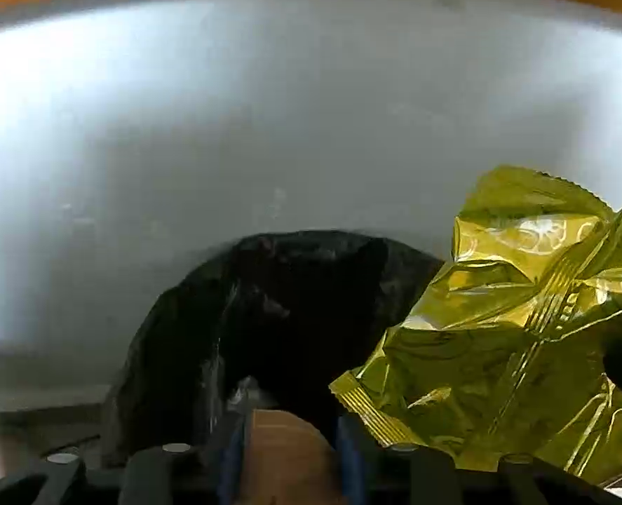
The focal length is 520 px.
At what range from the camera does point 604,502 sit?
0.242 ft

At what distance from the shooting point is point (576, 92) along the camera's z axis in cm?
26.7

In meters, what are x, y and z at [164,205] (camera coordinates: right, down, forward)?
(-0.084, -0.028, 0.295)

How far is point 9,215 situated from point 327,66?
194 millimetres

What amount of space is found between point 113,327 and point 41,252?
0.437ft

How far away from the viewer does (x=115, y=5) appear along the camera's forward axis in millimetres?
172

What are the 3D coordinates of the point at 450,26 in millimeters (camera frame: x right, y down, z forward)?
(62, -102, 215)

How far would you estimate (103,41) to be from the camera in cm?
18.6

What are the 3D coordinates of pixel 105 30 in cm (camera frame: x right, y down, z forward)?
(-7.9, -8.8, 18.1)

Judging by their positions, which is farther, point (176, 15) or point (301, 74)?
point (301, 74)

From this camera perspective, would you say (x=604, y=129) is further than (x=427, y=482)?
Yes

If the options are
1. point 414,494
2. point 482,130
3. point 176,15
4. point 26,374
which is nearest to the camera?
point 414,494

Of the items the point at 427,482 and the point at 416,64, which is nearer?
the point at 427,482

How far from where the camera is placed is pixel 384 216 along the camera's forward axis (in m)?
0.35

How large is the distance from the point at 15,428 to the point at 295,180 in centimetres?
50.5

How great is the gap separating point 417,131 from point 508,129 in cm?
5.9

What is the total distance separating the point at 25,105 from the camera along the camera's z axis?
0.20 meters

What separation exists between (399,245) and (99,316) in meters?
0.24

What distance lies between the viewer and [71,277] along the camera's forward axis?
0.34 meters

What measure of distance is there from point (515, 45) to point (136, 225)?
0.770 ft

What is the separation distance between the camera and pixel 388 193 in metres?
0.33

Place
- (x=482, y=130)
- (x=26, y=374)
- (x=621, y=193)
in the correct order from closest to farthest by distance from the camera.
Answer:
1. (x=482, y=130)
2. (x=621, y=193)
3. (x=26, y=374)

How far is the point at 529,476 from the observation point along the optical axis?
0.09 m
